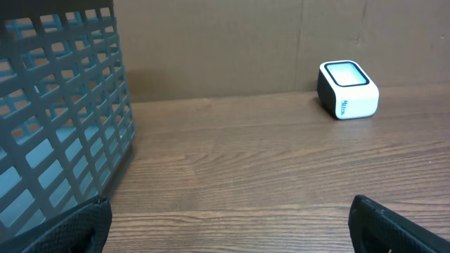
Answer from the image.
1. Tell me the along-axis distance from the gripper's tips to the teal basket seen at (79, 130). Use cm.
14.6 centimeters
2. What is the distance that the fingertips are from the white barcode scanner seen at (347, 90)? Use cm.
44.3 centimeters
3. to reach the teal basket seen at (79, 130) do the jaws go right? Write 1 for yes and 0 for no.
0
